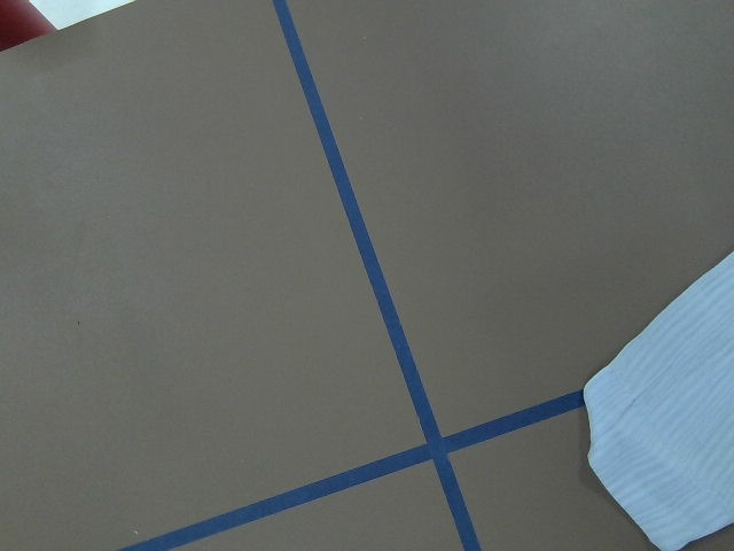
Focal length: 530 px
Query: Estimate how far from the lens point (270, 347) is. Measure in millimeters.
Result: 357mm
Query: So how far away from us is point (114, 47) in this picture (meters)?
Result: 0.415m
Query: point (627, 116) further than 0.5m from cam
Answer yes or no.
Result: No
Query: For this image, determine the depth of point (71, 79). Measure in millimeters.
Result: 413mm
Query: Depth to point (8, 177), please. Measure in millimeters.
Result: 400mm
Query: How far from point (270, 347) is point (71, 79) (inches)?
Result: 10.4in
